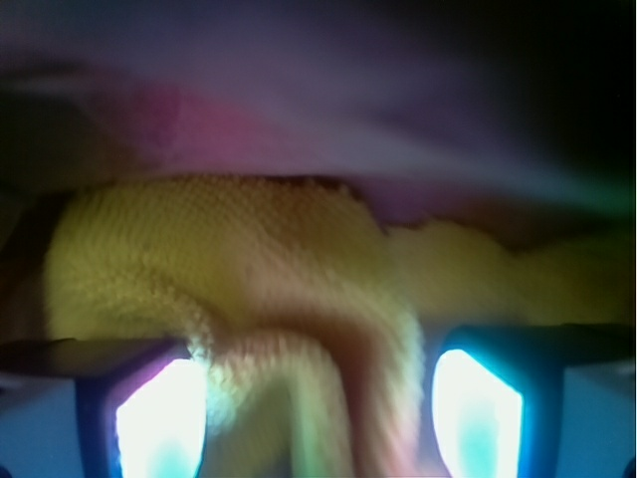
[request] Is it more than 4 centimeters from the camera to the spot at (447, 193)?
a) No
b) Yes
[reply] b) Yes
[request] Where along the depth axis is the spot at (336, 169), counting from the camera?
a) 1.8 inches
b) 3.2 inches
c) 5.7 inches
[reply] b) 3.2 inches
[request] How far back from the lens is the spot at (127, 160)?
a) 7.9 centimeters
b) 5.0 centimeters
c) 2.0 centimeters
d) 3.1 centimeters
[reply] a) 7.9 centimeters
